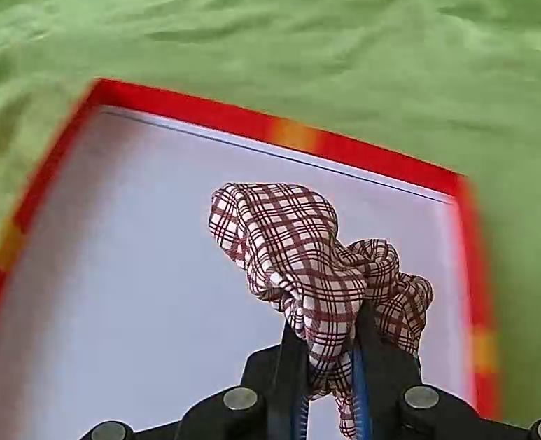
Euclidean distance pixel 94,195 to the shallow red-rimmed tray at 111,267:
4.8 centimetres
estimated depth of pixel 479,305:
23.3 centimetres
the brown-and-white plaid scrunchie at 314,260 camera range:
10.0 centimetres
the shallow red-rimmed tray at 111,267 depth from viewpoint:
22.1 centimetres
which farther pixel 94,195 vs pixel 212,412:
pixel 94,195
